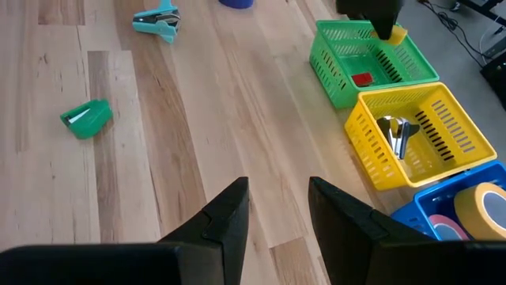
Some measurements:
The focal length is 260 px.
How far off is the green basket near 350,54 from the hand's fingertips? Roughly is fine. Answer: 36 cm.
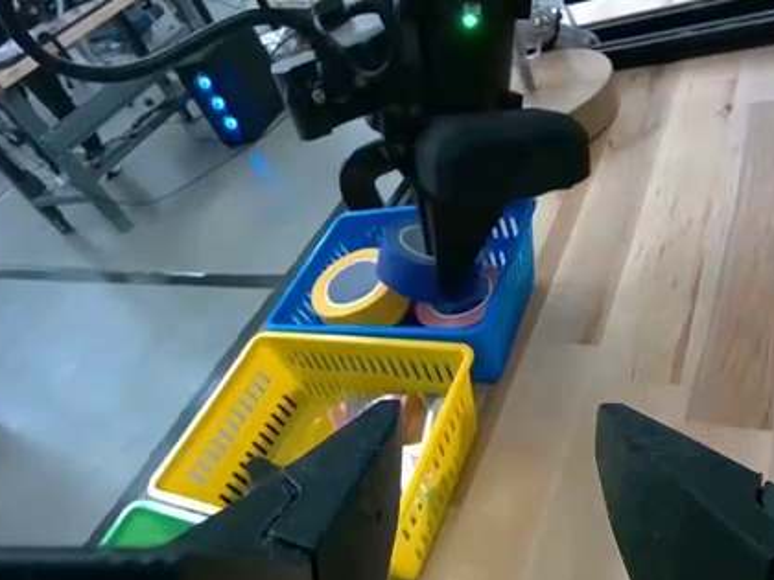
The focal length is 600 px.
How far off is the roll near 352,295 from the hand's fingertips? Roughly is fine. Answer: 28 cm.
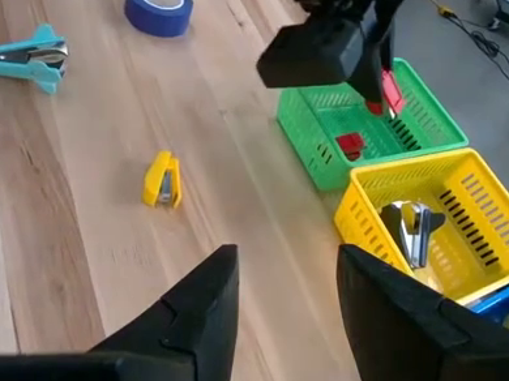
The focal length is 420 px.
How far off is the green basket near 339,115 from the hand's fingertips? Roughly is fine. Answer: 34 cm.
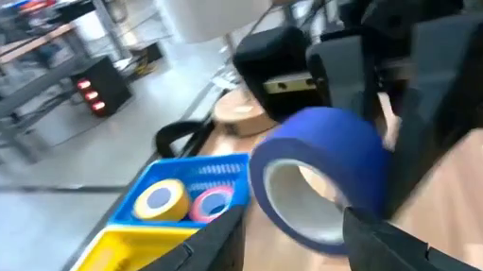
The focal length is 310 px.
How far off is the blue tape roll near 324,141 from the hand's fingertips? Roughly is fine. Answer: 3 cm.
